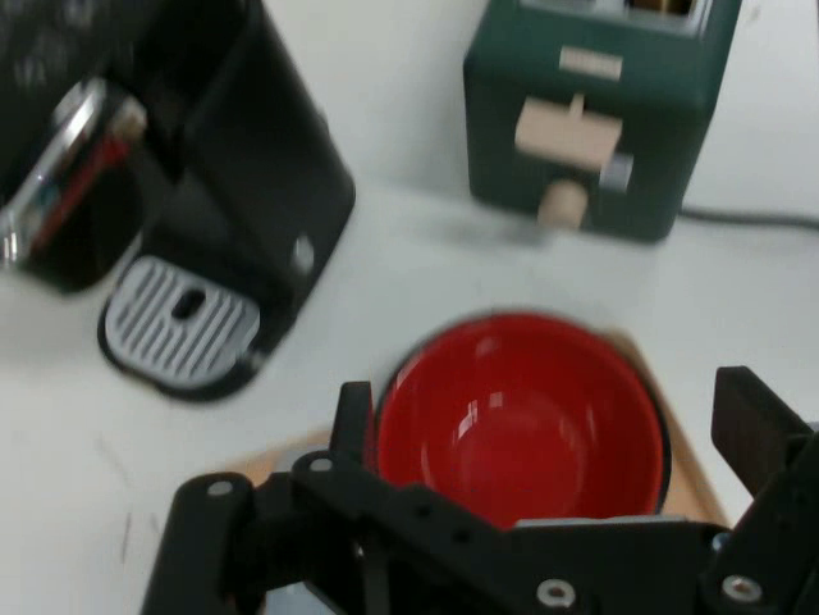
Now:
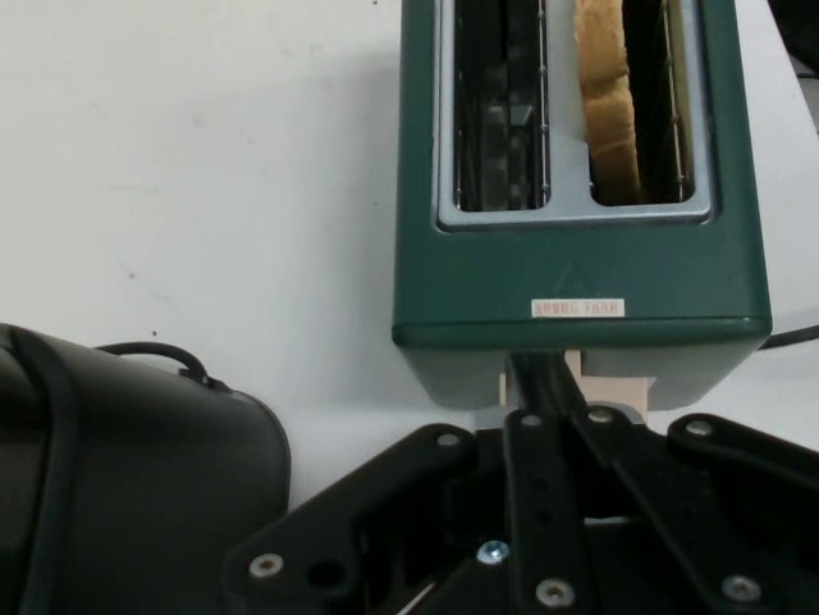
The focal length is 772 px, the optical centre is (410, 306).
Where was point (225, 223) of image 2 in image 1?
[358, 47]
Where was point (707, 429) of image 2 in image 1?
on the gripper
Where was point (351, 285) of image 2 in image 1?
[435, 112]
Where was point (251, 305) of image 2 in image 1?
[357, 106]
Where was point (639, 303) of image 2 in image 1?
[631, 72]
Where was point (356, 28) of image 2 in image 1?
out of view
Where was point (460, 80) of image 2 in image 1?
out of view
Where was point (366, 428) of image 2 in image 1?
[413, 210]
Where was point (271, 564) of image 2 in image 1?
on the gripper
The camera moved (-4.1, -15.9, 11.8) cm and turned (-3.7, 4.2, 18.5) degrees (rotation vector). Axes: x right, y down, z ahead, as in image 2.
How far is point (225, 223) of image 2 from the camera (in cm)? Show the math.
In image 1: (358, 47)
Lens distortion: small
Corrected for the turn = (358, 47) rotated by (3.7, -4.2, -18.5) degrees = (209, 28)
Disparity in y = 28 - 223 = -195 px
Pixels from centre = 28 - 306 = -278 px
Depth = (focal length * move down - pixels from centre * move ahead) / disparity = (772 * (-15.9) - (-278) * 11.8) / (-195) = (-12274.8 - (-3280.4)) / (-195) = -8994.4 / (-195) = 46.1 cm
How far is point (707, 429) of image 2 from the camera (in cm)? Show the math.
In image 1: it moves with the camera, so can't triangulate
Depth: about 14.6 cm
